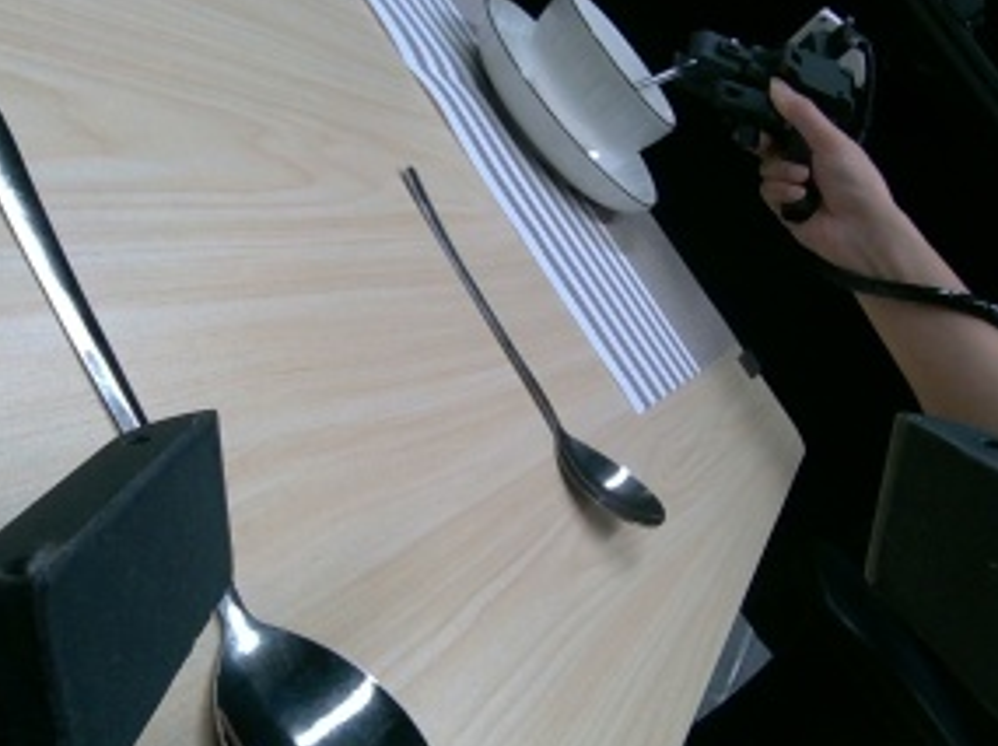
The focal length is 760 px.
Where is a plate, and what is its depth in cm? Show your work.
Location: (593, 176)
Endpoints: (484, 22), (632, 213)
Span in pixels = sqrt((632 - 484)^2 + (213 - 22)^2) = 242 px
Real span ≈ 15.2 cm
Depth = focal length * real span / span in pixels = 760 * 15.2 / 242 = 47.7 cm
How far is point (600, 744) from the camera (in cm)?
22.2
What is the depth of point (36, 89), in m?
0.196
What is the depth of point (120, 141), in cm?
21.0
